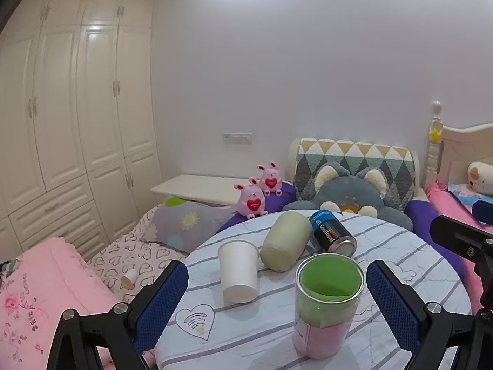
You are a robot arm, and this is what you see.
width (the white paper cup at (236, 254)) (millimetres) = 57
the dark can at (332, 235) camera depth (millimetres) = 381
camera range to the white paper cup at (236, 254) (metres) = 0.329
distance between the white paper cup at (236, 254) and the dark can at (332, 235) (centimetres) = 17.3
